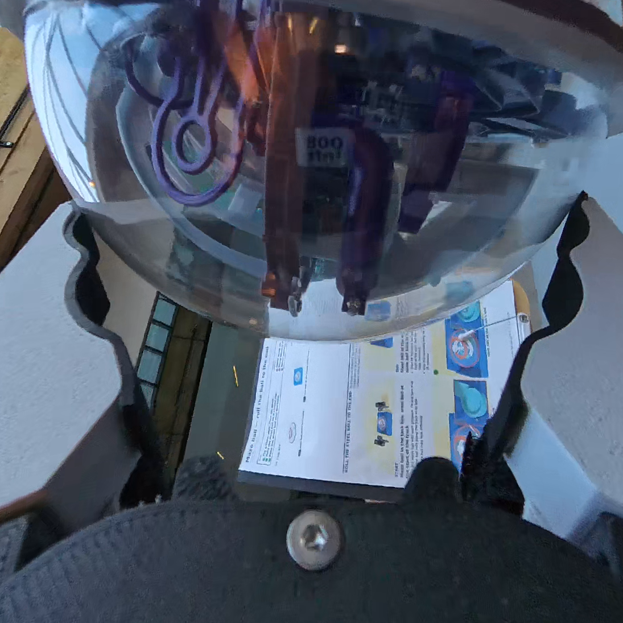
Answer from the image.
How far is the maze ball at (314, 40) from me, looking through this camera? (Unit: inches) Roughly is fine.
3 inches

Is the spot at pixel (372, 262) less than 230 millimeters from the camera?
yes

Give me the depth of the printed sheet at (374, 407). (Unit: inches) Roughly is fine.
27 inches

